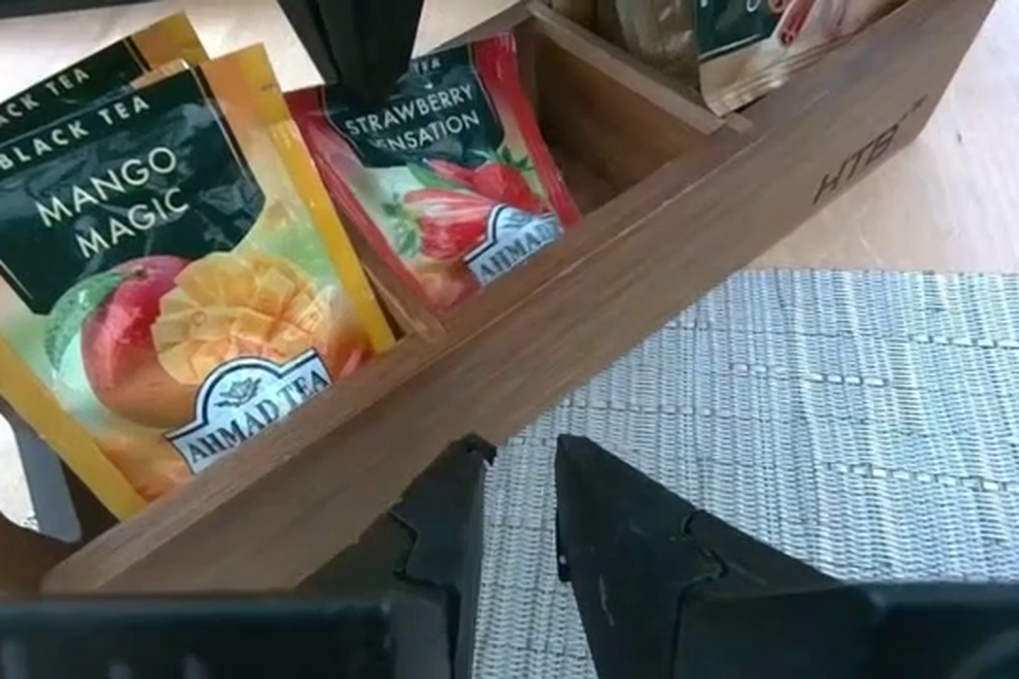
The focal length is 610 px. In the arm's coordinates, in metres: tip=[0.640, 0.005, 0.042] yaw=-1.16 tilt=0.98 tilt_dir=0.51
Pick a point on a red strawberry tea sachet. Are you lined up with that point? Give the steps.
Red strawberry tea sachet: pixel (451, 189)
Where the gripper would land if lowered vertically: (527, 530)
Error right in the image ≈ -0.010 m
Error up in the image ≈ 0.065 m
Image right, in the arm's axes = (cos(yaw), sin(yaw)) = (cos(-1.16), sin(-1.16)) = (0.399, -0.917)
Image up, in the arm's axes = (-sin(yaw), cos(yaw)) = (0.917, 0.399)
Move = error right · image right + error up · image up = -0.010 · (0.399, -0.917) + 0.065 · (0.917, 0.399) = (0.056, 0.035) m
New position = tip + move = (0.640, 0.005) + (0.056, 0.035) = (0.696, 0.040) m
Distance to move = √(0.056² + 0.035²) = 0.066 m
Lined up (within 0.02 m)? 0.066 ≥ 0.02, so no
